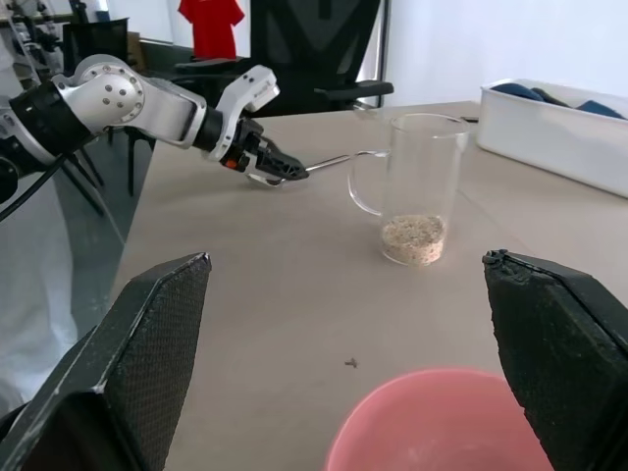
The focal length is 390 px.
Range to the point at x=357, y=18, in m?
Approximately 1.02 meters.
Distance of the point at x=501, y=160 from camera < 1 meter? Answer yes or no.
Yes
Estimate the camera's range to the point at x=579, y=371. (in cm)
The depth is 6 centimeters.
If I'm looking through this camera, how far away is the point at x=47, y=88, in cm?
33 centimeters, roughly.
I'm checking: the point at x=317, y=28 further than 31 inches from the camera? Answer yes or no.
Yes
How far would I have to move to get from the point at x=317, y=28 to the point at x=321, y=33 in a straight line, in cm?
2 centimeters or so.
